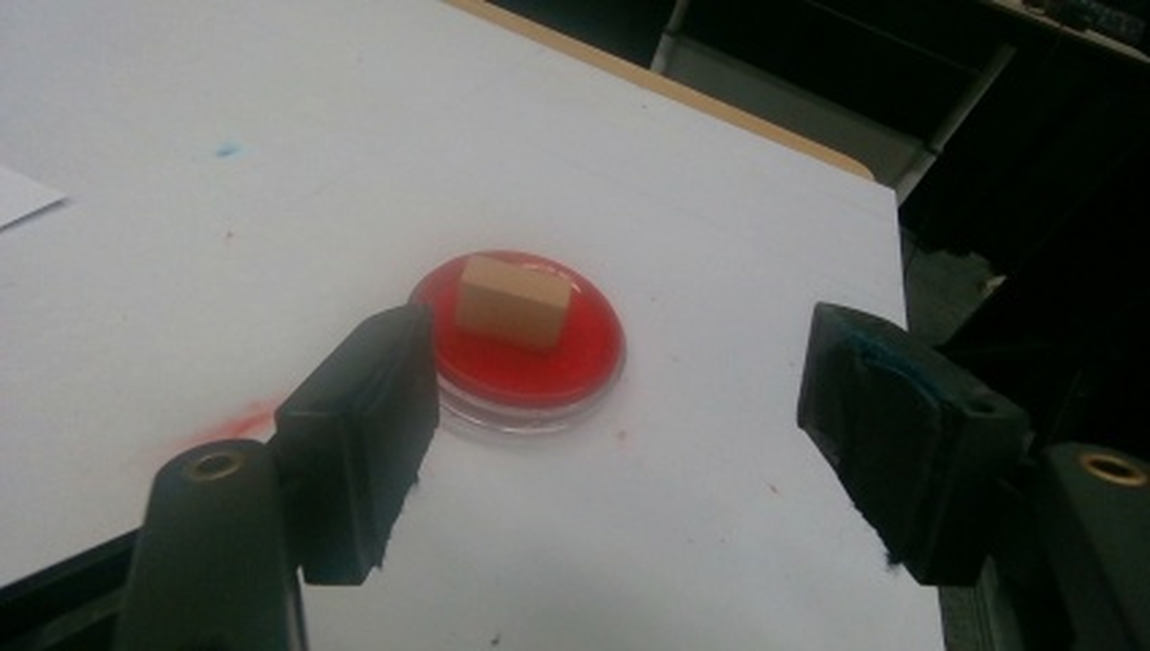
What's your best estimate of how long the small tan wooden block @ 513,305 is? Round it. Write numbers in words.

Four centimetres.

I'm wondering whether the small tan wooden block @ 513,305 is less wide than 1 centimetre. Yes or no?

No.

What's the range from the camera to the round red ink dish @ 516,389? Round it. Write numbers in words.

Nineteen centimetres.

